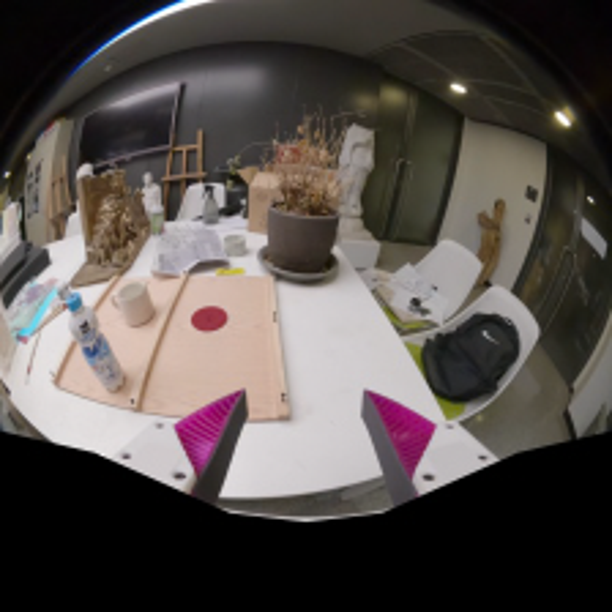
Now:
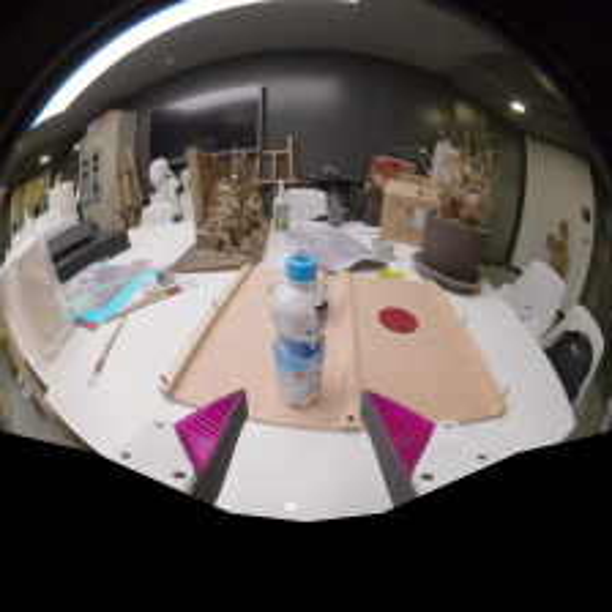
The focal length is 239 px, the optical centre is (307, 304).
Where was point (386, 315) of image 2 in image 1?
[199, 314]
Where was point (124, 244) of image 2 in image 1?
[45, 262]
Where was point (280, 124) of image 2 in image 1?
[193, 118]
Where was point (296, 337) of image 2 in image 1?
[80, 344]
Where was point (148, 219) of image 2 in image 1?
[70, 229]
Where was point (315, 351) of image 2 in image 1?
[95, 352]
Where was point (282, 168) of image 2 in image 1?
[192, 162]
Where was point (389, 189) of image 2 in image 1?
[254, 183]
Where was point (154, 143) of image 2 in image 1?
[83, 149]
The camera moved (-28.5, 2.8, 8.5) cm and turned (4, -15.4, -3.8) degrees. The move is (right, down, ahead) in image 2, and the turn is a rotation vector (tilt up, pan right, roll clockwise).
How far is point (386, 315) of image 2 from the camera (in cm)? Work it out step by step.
Match in image 1: (199, 314)
Lens distortion: too large to triangulate
Depth by eye ~ 50.3 cm
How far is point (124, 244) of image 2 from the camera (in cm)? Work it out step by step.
Match in image 1: (45, 262)
Lens distortion: too large to triangulate
Depth by eye ~ 85.8 cm
